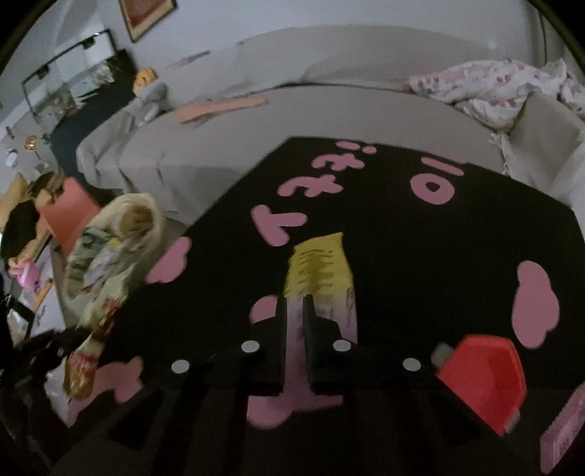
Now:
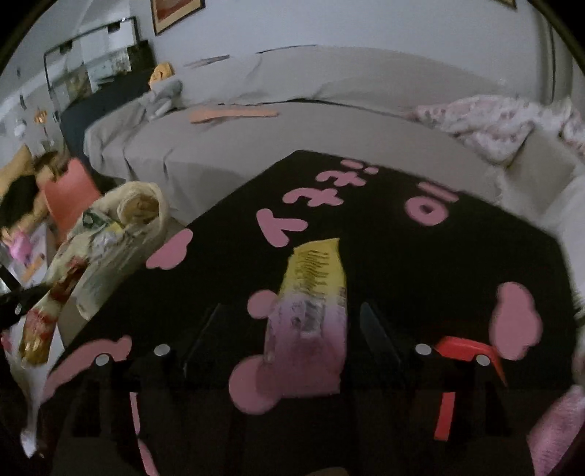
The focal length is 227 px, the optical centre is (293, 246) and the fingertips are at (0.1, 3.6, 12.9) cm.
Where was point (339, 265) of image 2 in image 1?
[344, 262]
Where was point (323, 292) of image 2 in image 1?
[329, 294]
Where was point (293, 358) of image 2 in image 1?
[301, 371]
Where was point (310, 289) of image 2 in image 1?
[316, 293]
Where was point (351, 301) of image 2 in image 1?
[362, 302]
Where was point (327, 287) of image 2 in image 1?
[333, 288]
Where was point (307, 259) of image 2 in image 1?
[310, 259]
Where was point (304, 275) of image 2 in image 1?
[308, 278]
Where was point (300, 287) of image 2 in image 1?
[304, 291]
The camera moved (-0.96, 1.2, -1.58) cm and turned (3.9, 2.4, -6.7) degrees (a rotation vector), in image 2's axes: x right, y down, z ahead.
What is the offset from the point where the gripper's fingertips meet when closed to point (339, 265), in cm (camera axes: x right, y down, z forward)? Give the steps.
In image 1: (344, 262)
Lens distortion: small
Corrected for the turn = (344, 262) rotated by (-3.9, -2.4, 6.7) degrees = (331, 283)
Shift in y = 283 − 265 = 18 px
Pixels from centre = 283 − 246 = 37 px
Depth = (focal length × move down − pixels from centre × move ahead) ÷ shift = (227 × 1.2 − 37 × (-1.58)) ÷ 18 = (272.4 − (-58.46)) ÷ 18 = 330.86 ÷ 18 = 18.4 cm
Right of the camera = (x − centre x) × depth ÷ focal length = (339 − 293) × 18.4 ÷ 227 = 3.7 cm
Down from the camera = (y − centre y) × depth ÷ focal length = (265 − 246) × 18.4 ÷ 227 = 1.5 cm
From the fingertips = (right, down, depth) − fingertips = (3.7, 1.5, 18.4) − (0.1, 3.6, 12.9) = (3.6, -2.1, 5.5) cm
Is that point where the fingertips would close? no
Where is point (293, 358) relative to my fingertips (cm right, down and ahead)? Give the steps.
In image 1: (301, 371)
Lens distortion: too large to triangulate
Depth by eye ≈ 13.6 cm
Right of the camera ≈ 0.0 cm
Down from the camera ≈ 7.3 cm
From the fingertips = (right, down, depth) − fingertips = (0.0, 7.3, 13.6) − (0.1, 3.6, 12.9) = (-0.1, 3.7, 0.7) cm
Is that point where the fingertips would close? no
